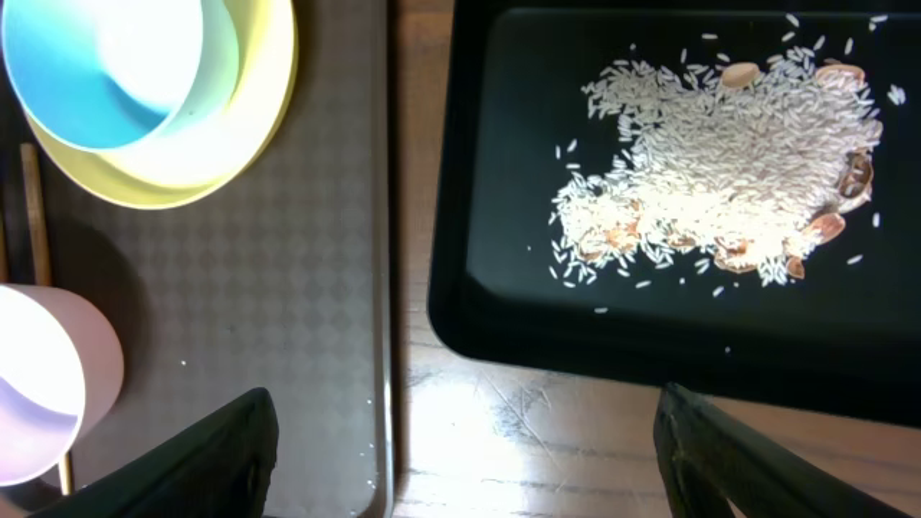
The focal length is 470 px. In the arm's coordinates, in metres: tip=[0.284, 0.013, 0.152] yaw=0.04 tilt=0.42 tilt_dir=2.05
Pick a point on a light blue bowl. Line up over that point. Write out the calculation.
Light blue bowl: at (107, 58)
Where the gripper would land: (512, 305)
Offset right in the image ≈ -0.245 m
Offset up in the image ≈ 0.143 m
Image right, in the arm's axes = (cos(yaw), sin(yaw)) = (cos(0.04), sin(0.04)) = (0.999, 0.040)
Image up, in the arm's axes = (-sin(yaw), cos(yaw)) = (-0.040, 0.999)
Move = offset right × image right + offset up × image up = -0.245 × (0.999, 0.040) + 0.143 × (-0.040, 0.999) = (-0.250, 0.133) m
New position = tip + move = (0.284, 0.013) + (-0.250, 0.133) = (0.034, 0.146) m
Distance to move = √((-0.250)² + 0.133²) = 0.283 m
Lined up before the move (within 0.02 m)? 0.283 ≥ 0.02, so no
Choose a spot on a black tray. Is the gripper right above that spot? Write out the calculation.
Black tray: at (810, 344)
Where the gripper would land: (512, 305)
Offset right in the image ≈ 0.147 m
Offset up in the image ≈ -0.014 m
Image right, in the arm's axes = (cos(yaw), sin(yaw)) = (cos(0.04), sin(0.04)) = (0.999, 0.040)
Image up, in the arm's axes = (-sin(yaw), cos(yaw)) = (-0.040, 0.999)
Move = offset right × image right + offset up × image up = 0.147 × (0.999, 0.040) + (-0.014) × (-0.040, 0.999) = (0.147, -0.008) m
New position = tip + move = (0.284, 0.013) + (0.147, -0.008) = (0.431, 0.005) m
Distance to move = √(0.147² + (-0.008)²) = 0.147 m
Lined up (within 0.02 m)? 0.147 ≥ 0.02, so no
